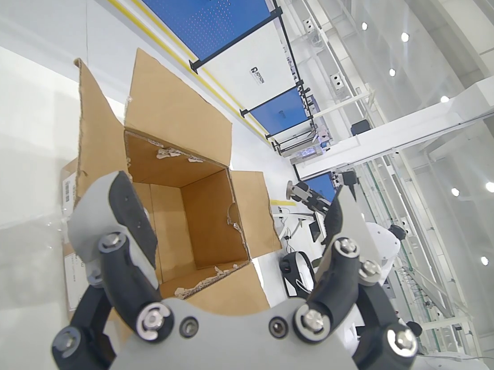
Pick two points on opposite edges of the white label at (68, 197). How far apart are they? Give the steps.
Physical size ≈ 6.6 cm
Edges: (68, 216), (69, 176)
Apparent size = √((69 - 68)² + (216 - 176)²) = 40 px
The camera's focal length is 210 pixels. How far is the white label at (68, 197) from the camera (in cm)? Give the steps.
Depth = focal length · physical size / apparent size = 210 · 6.6 / 40 = 34.6 cm
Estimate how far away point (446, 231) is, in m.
5.948
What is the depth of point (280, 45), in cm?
246.7
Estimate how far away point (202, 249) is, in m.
0.549
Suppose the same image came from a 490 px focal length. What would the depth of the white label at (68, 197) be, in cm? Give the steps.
Depth = focal length · physical size / apparent size = 490 · 6.6 / 40 = 80.8 cm
